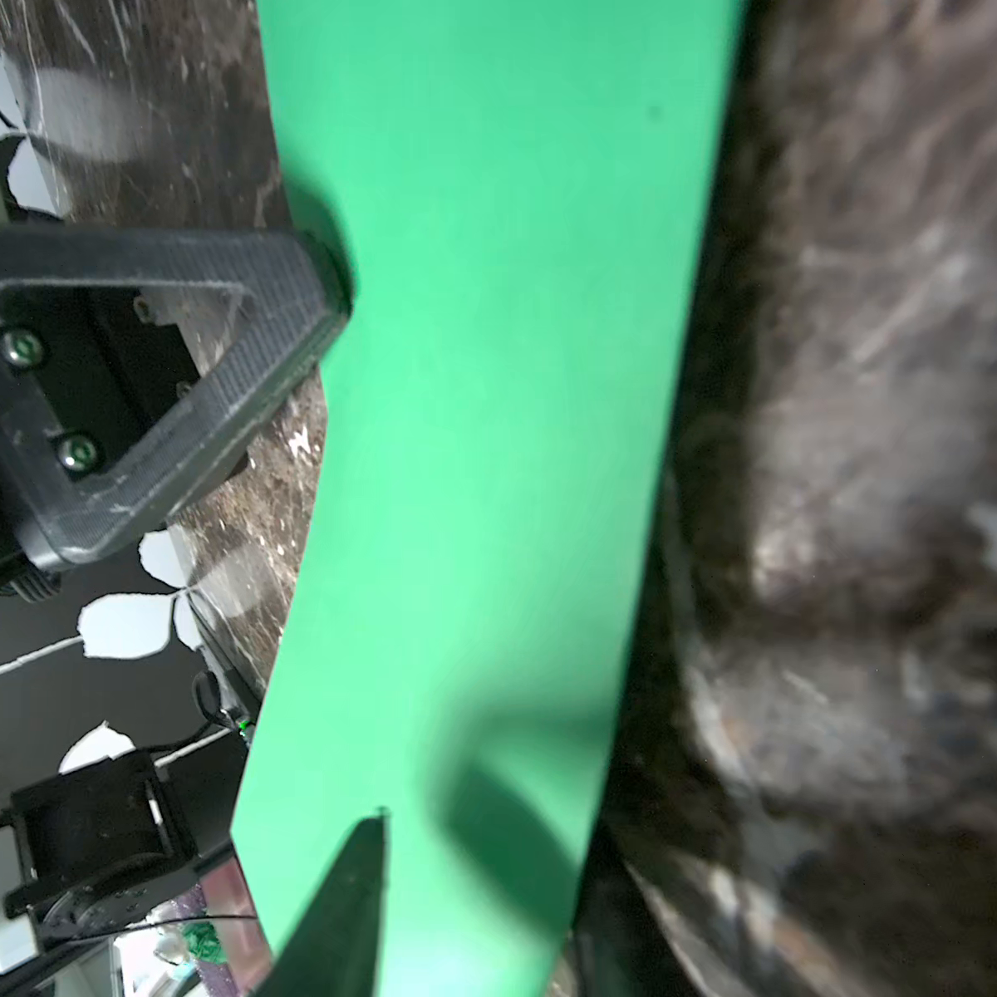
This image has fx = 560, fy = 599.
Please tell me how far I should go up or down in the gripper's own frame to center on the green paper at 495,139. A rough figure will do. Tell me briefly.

Go 4 in up.

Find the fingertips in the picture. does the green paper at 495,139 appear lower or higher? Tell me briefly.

The green paper at 495,139 is higher in the picture.

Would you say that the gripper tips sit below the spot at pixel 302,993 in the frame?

No.

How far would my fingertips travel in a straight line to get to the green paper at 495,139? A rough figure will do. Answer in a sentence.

The green paper at 495,139 is located 4 in from the end effector's fingertips.

